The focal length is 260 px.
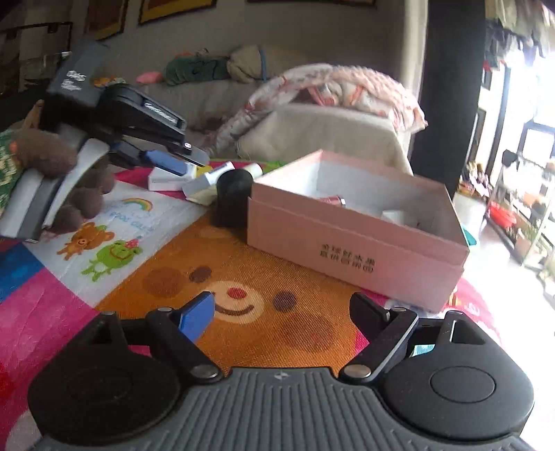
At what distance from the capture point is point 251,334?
0.170m

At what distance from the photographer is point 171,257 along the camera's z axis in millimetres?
231

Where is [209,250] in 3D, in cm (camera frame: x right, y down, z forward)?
(-7.0, 1.6, 24.7)

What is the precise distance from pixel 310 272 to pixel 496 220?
2.601 metres

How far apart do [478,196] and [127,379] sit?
3.459 m

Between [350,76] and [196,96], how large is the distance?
0.976 m

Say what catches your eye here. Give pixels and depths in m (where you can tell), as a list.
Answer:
- colourful mat (239, 301): 0.195 m
- open pink box (347, 243): 0.207 m
- brown fuzzy glove (44, 156)

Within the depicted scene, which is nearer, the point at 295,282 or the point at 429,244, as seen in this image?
the point at 429,244

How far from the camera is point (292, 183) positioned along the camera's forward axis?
31.5cm

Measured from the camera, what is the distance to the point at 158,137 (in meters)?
0.214

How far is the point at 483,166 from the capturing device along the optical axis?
262.8 centimetres

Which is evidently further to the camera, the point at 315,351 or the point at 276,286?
the point at 276,286

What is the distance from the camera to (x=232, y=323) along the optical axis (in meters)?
0.176

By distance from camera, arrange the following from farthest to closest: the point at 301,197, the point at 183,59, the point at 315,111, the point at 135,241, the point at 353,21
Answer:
the point at 183,59, the point at 353,21, the point at 315,111, the point at 135,241, the point at 301,197

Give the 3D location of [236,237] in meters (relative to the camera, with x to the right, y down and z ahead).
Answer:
(-0.047, 0.003, 0.273)

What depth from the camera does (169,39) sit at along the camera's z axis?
119.9 cm

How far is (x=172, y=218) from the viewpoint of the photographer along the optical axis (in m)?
0.293

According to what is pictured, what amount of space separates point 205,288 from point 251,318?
49 millimetres
